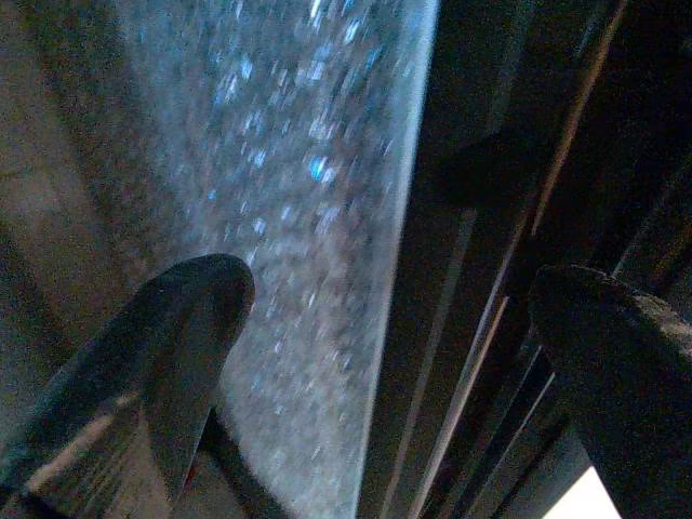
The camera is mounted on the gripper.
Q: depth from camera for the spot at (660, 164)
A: 3 inches
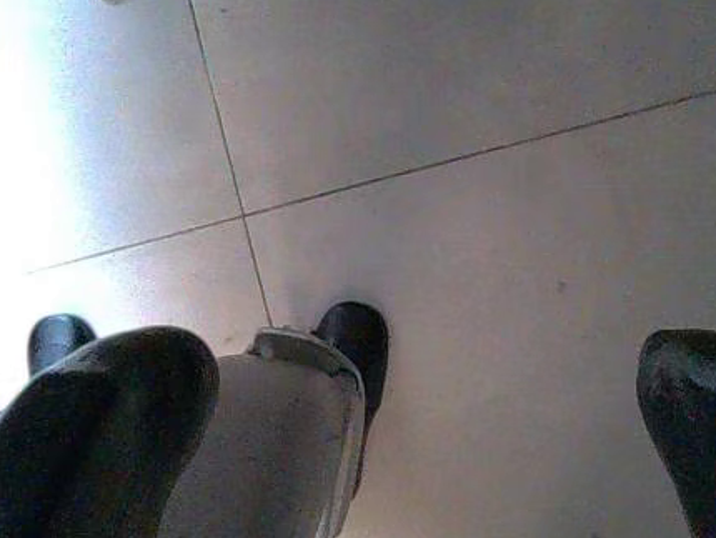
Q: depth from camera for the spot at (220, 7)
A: 25 inches
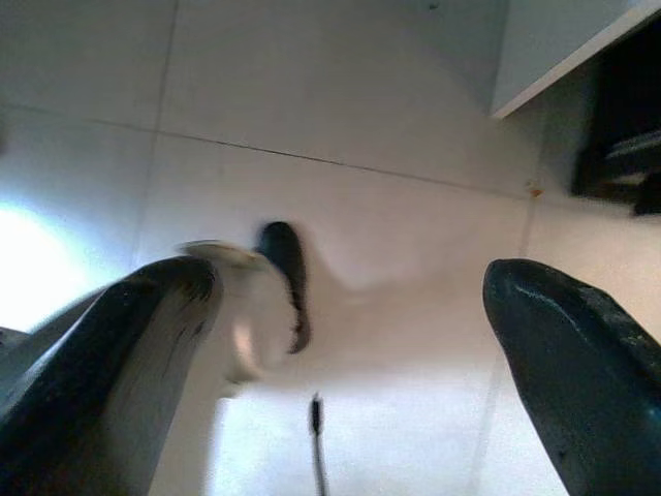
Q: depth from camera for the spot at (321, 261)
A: 24 inches
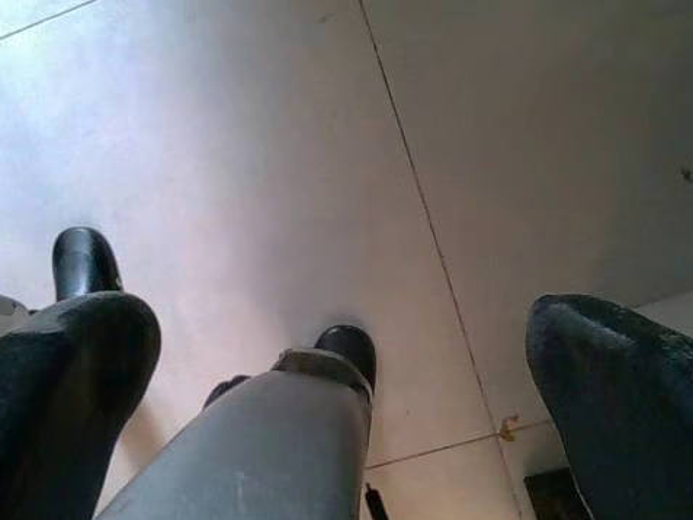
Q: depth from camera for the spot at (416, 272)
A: 25 inches
